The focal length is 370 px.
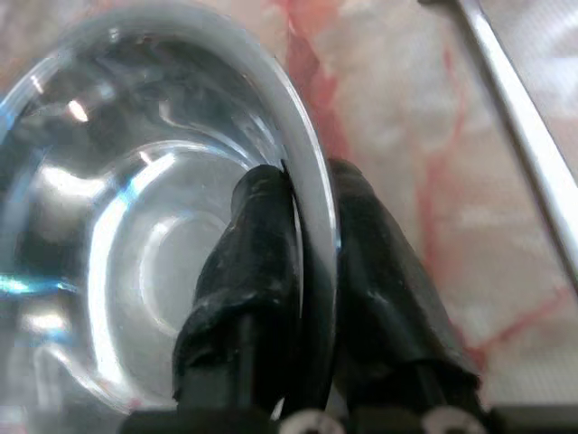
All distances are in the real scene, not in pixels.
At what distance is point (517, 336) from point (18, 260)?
16.5 cm

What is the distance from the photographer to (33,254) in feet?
0.455

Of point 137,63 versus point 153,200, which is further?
point 153,200

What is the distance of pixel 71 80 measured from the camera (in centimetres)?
11.9

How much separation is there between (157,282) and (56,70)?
78mm

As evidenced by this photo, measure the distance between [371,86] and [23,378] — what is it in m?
0.161

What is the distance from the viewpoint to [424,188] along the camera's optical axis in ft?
0.353

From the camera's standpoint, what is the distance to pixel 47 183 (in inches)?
5.40

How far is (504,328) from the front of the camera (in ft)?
0.292

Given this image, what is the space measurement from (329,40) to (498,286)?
0.102m

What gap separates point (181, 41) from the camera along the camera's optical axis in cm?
9.1

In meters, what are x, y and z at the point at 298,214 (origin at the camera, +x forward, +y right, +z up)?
(0.066, 0.002, 0.000)

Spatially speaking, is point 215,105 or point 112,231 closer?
point 215,105

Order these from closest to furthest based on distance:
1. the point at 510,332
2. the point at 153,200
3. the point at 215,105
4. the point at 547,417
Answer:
the point at 547,417 → the point at 510,332 → the point at 215,105 → the point at 153,200

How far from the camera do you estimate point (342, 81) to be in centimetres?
13.0

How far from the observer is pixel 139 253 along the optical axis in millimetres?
141

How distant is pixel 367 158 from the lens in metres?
0.119

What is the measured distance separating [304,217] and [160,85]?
78mm

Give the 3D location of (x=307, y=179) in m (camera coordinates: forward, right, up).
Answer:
(0.065, 0.004, 0.006)

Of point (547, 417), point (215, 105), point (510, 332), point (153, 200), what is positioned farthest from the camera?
point (153, 200)

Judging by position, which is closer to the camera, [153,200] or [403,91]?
[403,91]

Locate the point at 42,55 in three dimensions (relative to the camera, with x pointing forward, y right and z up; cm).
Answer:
(11.6, -7.7, 5.0)

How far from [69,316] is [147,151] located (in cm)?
7.0
